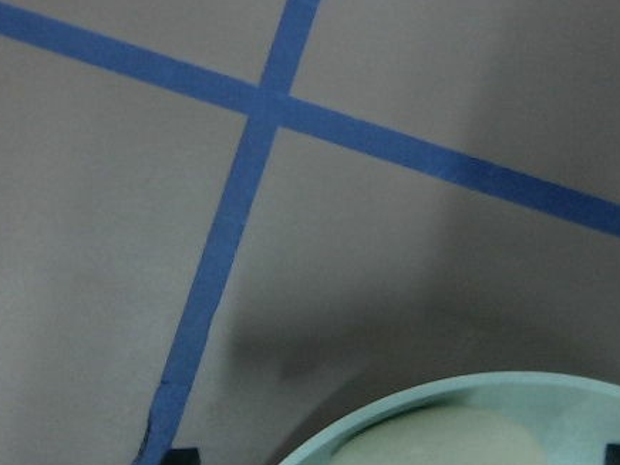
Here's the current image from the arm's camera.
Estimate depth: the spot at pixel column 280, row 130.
205 millimeters
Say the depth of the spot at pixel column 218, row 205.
207 millimeters
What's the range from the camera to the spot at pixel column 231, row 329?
207 millimeters
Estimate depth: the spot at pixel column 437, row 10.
203 millimeters
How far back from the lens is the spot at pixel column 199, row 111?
206 millimeters
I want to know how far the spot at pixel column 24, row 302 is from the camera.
210 millimeters
